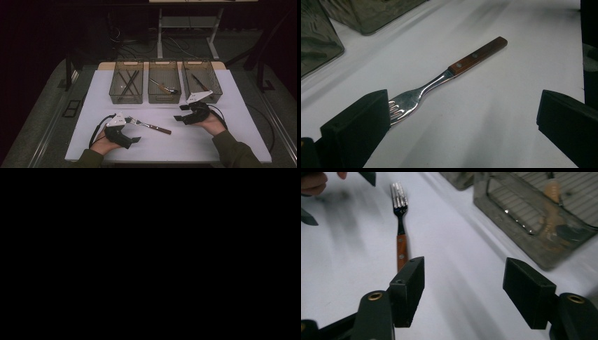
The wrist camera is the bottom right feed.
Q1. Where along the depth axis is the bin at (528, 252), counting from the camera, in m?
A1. About 0.179 m

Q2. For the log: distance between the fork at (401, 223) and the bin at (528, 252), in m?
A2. About 0.178 m

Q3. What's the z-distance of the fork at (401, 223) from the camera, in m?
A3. About 0.227 m

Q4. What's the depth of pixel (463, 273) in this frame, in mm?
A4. About 181 mm

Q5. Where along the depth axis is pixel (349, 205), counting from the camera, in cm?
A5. About 26.6 cm

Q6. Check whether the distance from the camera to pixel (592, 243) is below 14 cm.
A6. No

